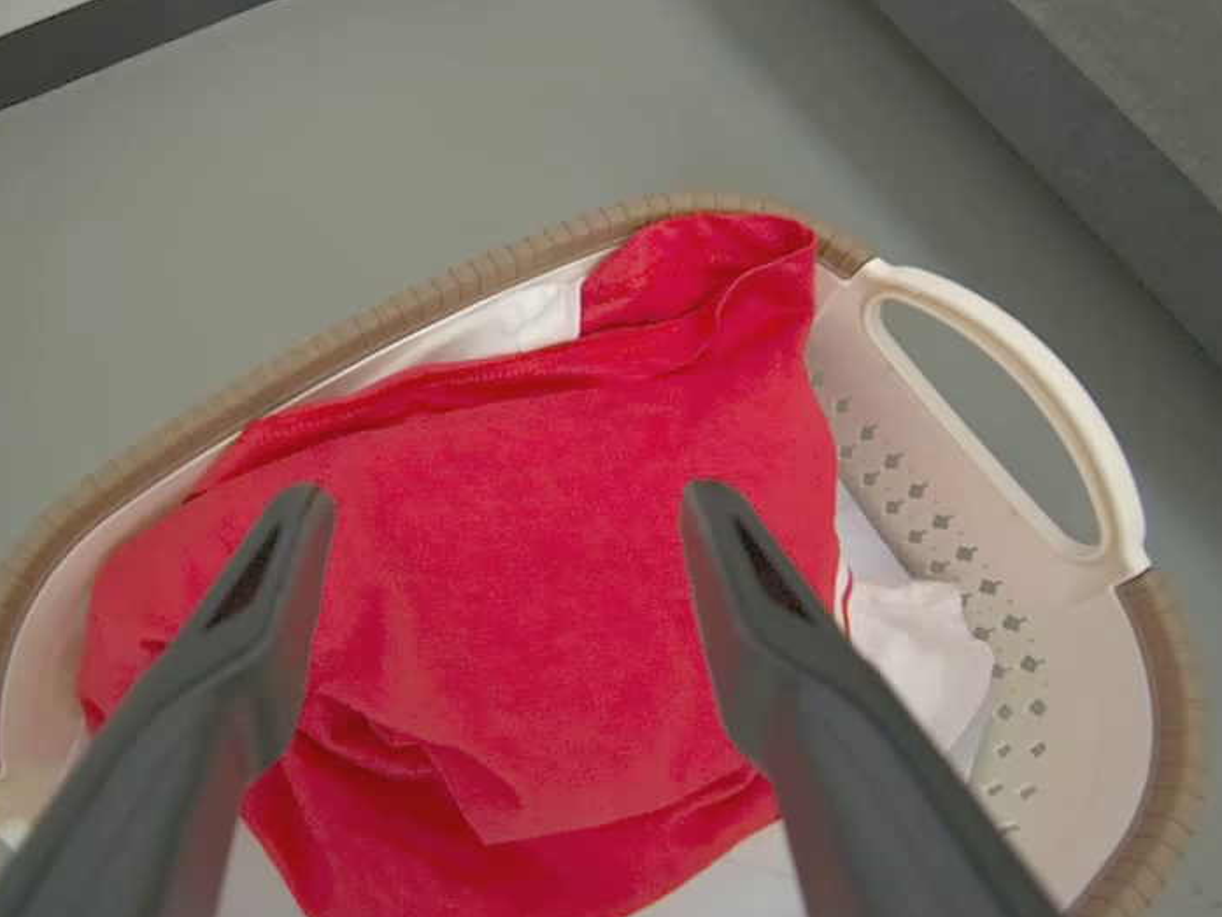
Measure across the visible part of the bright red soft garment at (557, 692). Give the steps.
Real size ≈ 16.0 cm
Endpoints: (400, 376), (658, 896)
Size in the image = √((658 − 400)² + (896 − 376)²) = 580 px
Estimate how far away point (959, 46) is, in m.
0.418
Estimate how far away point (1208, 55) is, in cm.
31.1
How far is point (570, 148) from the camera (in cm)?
46.2
